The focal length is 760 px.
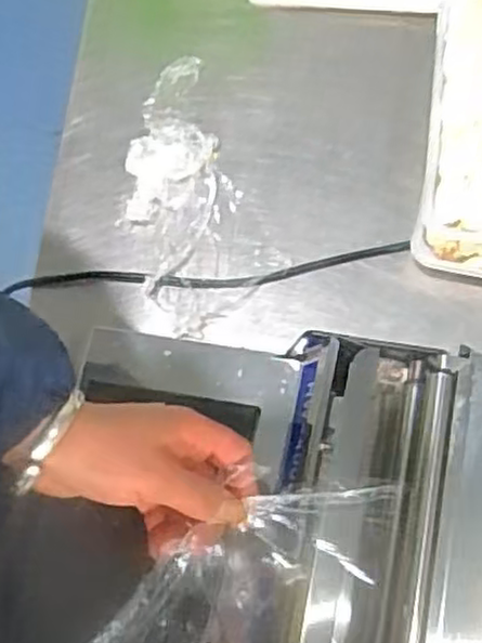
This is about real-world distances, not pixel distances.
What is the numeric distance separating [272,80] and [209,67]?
0.194ft

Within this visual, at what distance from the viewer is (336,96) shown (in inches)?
27.63

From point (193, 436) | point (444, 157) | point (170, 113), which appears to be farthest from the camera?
point (170, 113)

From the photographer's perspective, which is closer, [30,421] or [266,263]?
[30,421]

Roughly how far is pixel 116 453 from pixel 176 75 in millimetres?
440

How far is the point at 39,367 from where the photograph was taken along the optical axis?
368 millimetres

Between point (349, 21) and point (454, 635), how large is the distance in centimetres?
55.5

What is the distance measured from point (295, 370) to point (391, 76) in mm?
319

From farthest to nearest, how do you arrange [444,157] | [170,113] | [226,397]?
[170,113], [444,157], [226,397]

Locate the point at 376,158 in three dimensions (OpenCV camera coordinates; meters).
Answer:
(0.118, -0.142, 0.666)

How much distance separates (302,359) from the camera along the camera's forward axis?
54.5cm

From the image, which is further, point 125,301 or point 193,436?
point 125,301

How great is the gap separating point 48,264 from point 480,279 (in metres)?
0.360

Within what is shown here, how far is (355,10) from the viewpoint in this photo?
0.730m

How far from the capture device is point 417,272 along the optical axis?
630 mm

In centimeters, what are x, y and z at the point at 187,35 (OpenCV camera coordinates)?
(-4.9, -26.7, 72.7)

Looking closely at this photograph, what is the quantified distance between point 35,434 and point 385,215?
0.377 meters

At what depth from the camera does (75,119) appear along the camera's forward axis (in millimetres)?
697

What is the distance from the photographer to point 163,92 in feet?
2.308

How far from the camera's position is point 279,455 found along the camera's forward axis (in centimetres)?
54.6

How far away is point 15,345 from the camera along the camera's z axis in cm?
36.3

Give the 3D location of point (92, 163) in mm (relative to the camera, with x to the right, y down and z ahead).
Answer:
(-130, -138, 684)

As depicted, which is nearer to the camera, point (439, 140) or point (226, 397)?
point (226, 397)
